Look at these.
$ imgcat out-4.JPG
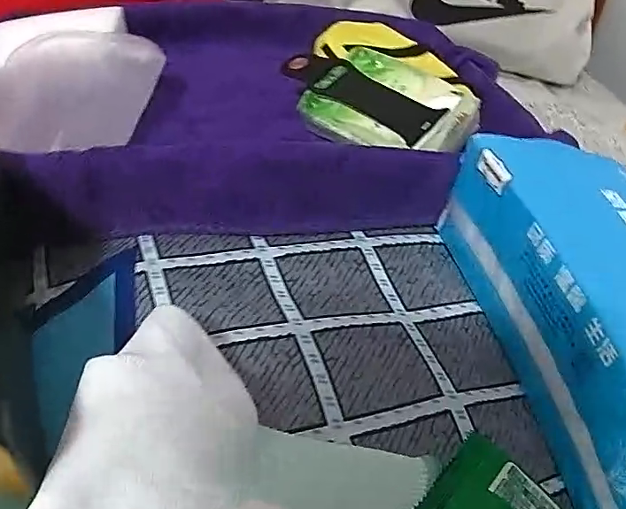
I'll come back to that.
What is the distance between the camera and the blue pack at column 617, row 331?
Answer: Close to 14.2 cm.
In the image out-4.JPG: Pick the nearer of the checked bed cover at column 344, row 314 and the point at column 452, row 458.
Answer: Closer: the point at column 452, row 458
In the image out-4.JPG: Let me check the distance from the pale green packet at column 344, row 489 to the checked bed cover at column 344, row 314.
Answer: roughly 7.0 cm
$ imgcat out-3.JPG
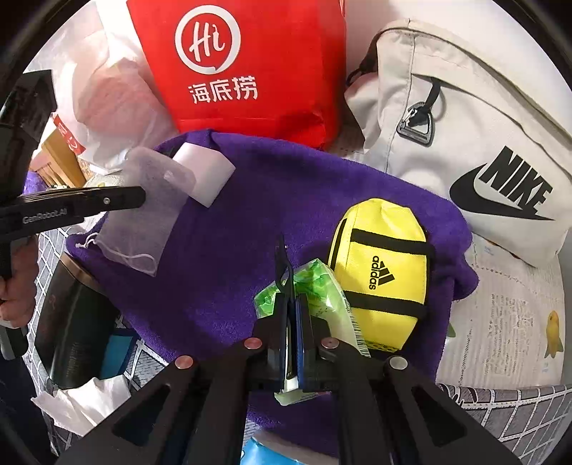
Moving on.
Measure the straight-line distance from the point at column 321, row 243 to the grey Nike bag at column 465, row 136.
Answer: It's about 15.7 cm.
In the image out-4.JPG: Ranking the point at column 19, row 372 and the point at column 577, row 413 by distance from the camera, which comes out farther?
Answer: The point at column 577, row 413 is more distant.
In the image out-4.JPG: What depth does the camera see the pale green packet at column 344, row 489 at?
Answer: Depth: 13.9 cm.
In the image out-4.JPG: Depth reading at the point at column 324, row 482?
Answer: 13.9 cm or so.
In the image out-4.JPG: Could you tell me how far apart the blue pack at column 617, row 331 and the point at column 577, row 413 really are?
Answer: Best guess: 3.2 cm.
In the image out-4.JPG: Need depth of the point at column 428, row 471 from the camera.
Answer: About 15.1 cm from the camera.
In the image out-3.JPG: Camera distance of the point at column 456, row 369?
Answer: It's 11.7 cm away.
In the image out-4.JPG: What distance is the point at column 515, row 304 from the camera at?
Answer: 18.8 cm.
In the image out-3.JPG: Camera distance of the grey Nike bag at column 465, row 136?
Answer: It's 12.0 cm away.
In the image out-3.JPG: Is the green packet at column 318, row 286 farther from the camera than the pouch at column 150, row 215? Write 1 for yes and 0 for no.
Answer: 0
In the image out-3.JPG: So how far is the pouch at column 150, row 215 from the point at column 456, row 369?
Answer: They're about 29.3 cm apart.
